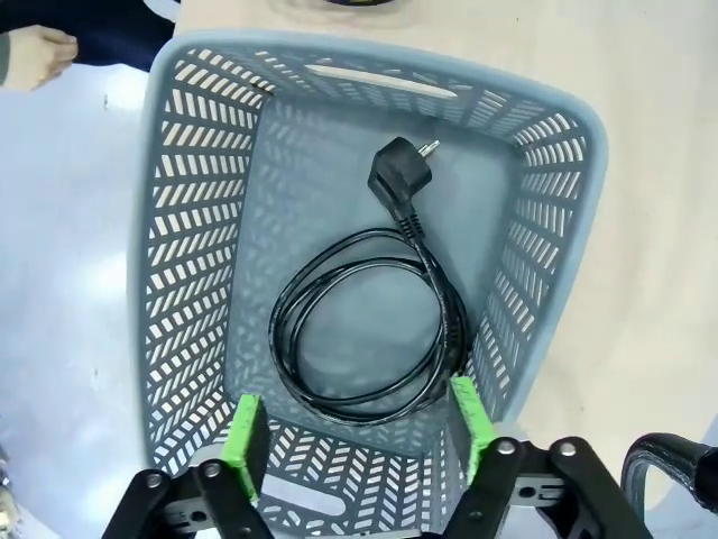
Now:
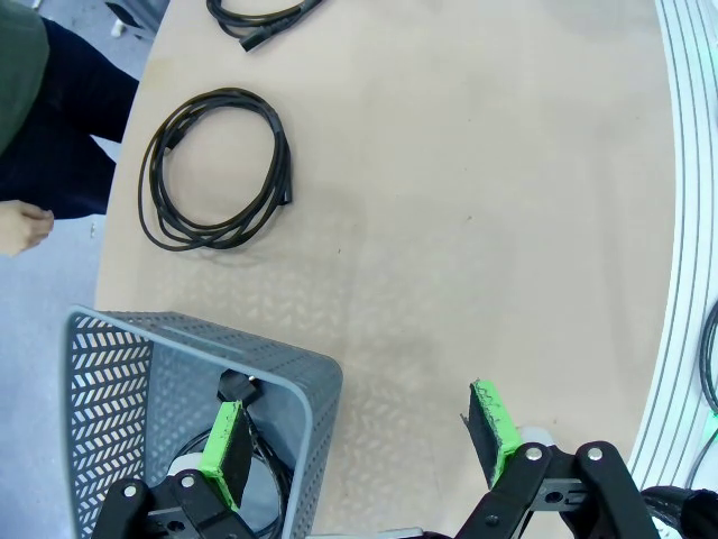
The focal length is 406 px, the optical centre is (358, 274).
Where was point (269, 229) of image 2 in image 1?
out of view
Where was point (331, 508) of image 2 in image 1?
hidden
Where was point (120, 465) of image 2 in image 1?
[203, 311]
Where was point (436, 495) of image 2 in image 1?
[613, 318]
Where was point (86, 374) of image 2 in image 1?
[177, 157]
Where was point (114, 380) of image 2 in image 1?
[211, 175]
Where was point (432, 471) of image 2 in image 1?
[612, 286]
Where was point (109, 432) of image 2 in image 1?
[195, 258]
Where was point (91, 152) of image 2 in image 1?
out of view
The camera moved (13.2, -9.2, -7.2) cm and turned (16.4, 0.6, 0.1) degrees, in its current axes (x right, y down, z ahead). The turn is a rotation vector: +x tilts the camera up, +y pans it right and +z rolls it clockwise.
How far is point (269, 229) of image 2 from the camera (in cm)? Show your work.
Same point in image 1: out of view, so can't triangulate
Estimated depth ~ 36.9 cm
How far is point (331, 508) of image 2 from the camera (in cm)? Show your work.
Same point in image 1: hidden, so can't triangulate
Estimated depth ~ 35.6 cm
